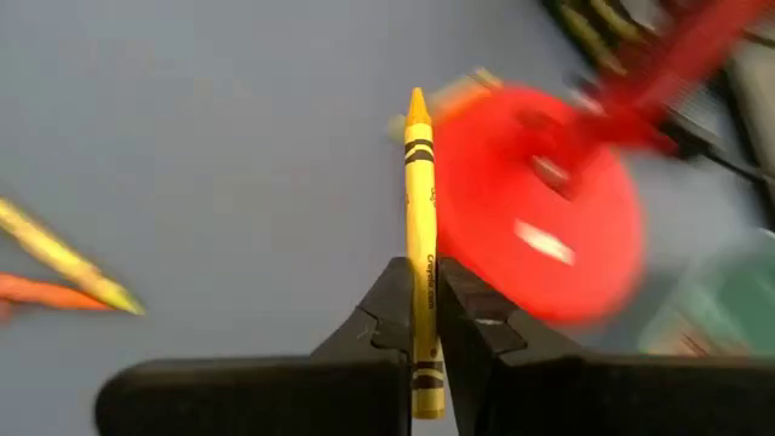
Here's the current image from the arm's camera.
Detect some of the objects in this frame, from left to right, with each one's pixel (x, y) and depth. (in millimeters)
1. yellow marker: [33, 237], 158 mm
2. yellow marker: [428, 391], 95 mm
3. red desk lamp: [534, 199], 218 mm
4. green plastic container: [724, 304], 268 mm

